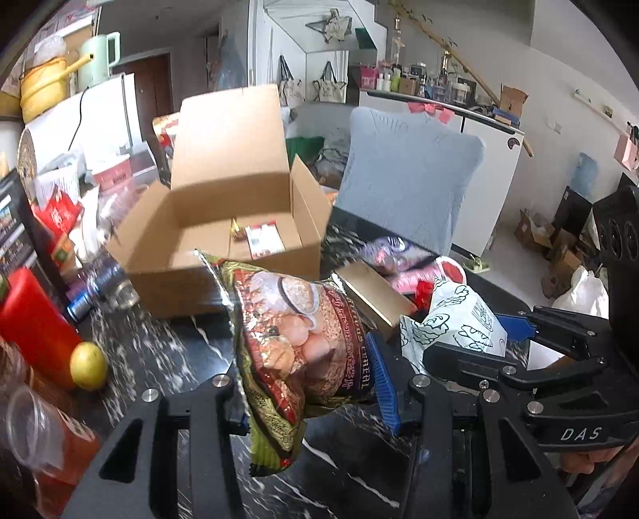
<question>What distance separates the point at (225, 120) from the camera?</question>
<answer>I'd say 410 millimeters.</answer>
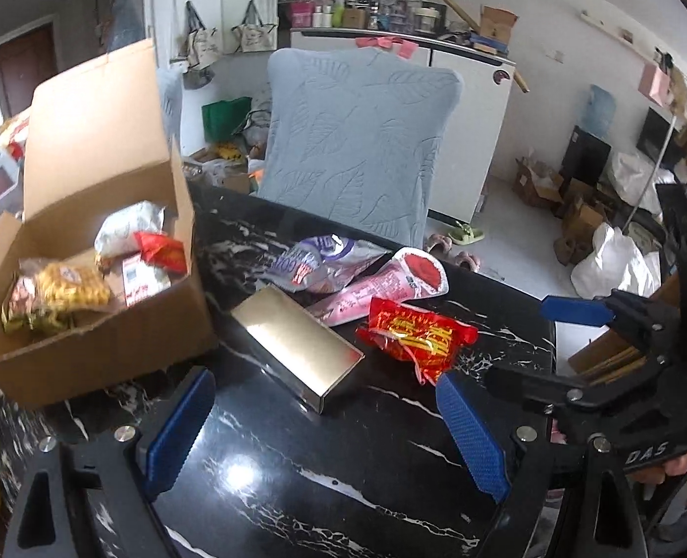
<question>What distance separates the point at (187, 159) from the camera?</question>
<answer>I'd say 1669 millimeters.</answer>
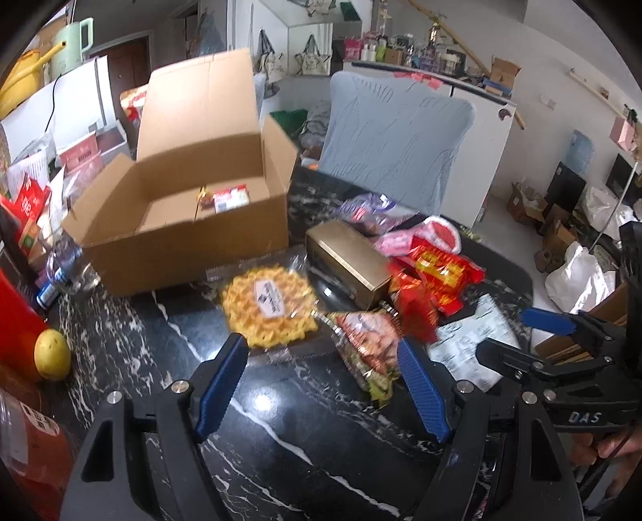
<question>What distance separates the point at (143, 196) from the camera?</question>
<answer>I'd say 338 millimeters.</answer>
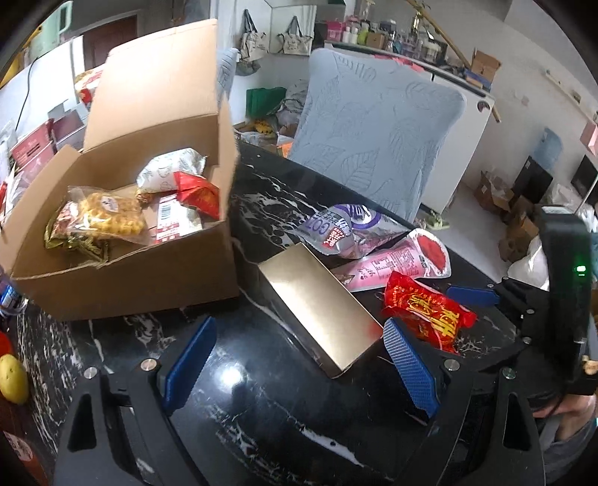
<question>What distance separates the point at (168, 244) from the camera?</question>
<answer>I'd say 117 millimeters.</answer>
